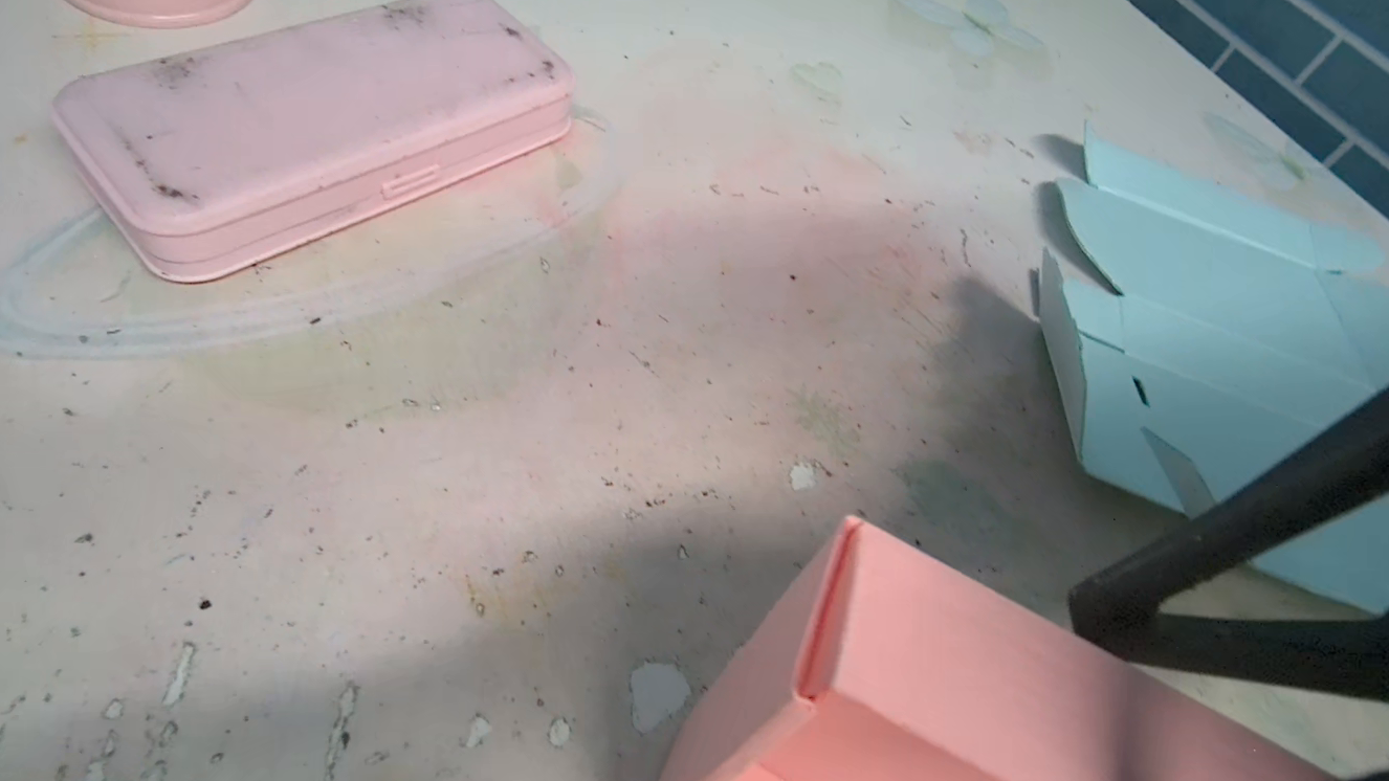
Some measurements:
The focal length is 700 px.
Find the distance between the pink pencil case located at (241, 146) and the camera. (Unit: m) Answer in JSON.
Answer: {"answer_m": 0.266}
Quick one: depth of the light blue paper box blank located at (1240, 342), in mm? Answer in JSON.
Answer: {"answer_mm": 376}
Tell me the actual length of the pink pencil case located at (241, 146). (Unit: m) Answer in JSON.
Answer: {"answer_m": 0.201}
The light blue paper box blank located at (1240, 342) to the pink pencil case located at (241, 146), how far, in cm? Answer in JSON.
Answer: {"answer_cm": 49.1}
